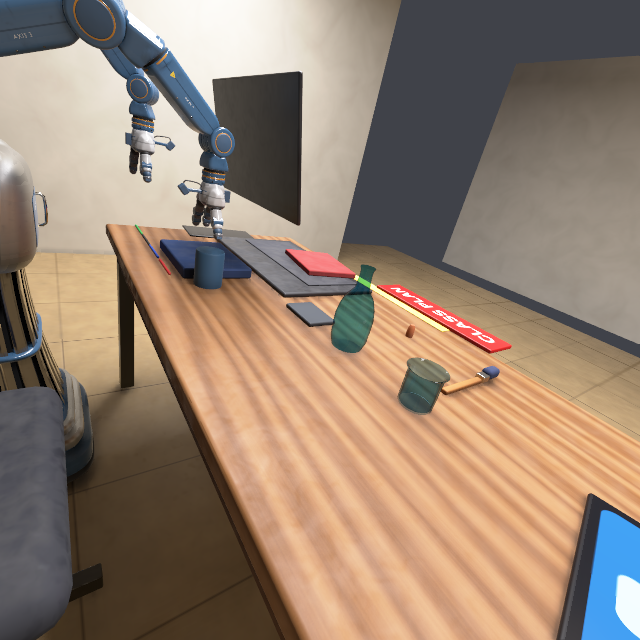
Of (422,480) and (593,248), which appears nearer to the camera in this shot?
(422,480)

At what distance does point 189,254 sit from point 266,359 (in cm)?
58.6

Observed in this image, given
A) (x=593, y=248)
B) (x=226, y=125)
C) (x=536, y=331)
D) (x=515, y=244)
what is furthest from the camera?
(x=515, y=244)

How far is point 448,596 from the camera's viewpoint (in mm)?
384

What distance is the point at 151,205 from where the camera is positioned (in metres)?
3.108

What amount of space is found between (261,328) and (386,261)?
471.6 centimetres

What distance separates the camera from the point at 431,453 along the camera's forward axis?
58.5 cm

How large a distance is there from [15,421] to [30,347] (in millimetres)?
363

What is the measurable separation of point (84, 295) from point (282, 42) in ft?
8.969

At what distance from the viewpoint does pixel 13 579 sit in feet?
1.631

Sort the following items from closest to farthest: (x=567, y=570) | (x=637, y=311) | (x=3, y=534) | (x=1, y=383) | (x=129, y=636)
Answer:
(x=567, y=570)
(x=3, y=534)
(x=129, y=636)
(x=1, y=383)
(x=637, y=311)

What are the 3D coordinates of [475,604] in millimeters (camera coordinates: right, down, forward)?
(171, 313, 382)

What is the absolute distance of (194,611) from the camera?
3.059ft

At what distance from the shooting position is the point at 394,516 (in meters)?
0.460

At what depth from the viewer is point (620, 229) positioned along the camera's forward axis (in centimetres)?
431.3

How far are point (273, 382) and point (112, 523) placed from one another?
2.853 ft

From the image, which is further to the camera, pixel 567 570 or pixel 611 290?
pixel 611 290

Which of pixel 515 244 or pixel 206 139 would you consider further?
pixel 515 244

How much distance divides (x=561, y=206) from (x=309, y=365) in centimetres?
551.8

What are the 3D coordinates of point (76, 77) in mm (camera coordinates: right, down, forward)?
(-1734, -1727, 2473)

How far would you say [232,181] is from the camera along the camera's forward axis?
1.294 m

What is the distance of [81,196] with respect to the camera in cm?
279.9

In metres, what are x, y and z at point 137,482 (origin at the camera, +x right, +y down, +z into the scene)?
(-0.644, 0.574, 1.226)
